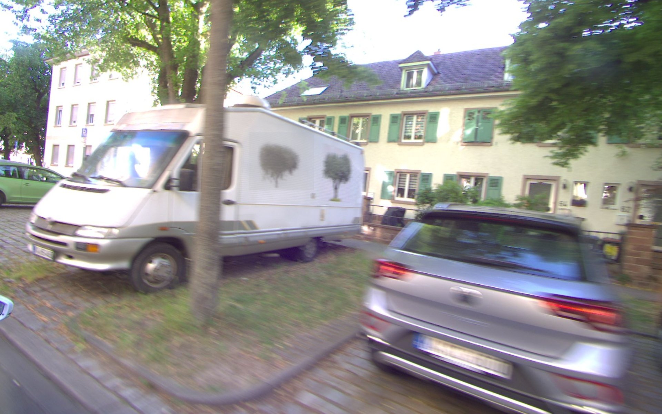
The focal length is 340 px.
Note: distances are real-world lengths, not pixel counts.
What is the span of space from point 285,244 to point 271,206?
85 cm

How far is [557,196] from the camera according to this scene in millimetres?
13138

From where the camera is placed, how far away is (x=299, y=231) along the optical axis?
6.85 metres

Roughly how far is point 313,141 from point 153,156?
9.93 ft

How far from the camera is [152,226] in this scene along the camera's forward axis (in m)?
4.23

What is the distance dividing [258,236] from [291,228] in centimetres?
97

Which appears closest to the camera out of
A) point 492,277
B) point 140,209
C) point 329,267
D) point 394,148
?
point 492,277

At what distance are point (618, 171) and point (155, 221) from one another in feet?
48.8

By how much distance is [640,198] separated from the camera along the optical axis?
1068cm

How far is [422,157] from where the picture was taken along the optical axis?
1599cm

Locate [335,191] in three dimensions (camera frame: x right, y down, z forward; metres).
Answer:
(0.08, -0.56, 8.07)

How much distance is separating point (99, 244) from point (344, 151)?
221 inches

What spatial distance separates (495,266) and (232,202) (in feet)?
12.9

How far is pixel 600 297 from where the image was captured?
75.3 inches

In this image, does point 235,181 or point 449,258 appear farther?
point 235,181

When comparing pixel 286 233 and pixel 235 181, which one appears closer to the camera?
pixel 235 181

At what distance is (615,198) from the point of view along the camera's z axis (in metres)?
12.4

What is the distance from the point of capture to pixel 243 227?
549cm

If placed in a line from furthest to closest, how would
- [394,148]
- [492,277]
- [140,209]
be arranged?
[394,148] → [140,209] → [492,277]

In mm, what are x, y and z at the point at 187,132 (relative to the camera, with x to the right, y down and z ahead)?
(-1960, -1082, 4606)

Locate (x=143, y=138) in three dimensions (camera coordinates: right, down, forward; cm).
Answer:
(-260, -102, 467)

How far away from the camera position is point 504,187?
46.3 ft

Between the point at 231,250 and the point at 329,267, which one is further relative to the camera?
the point at 329,267
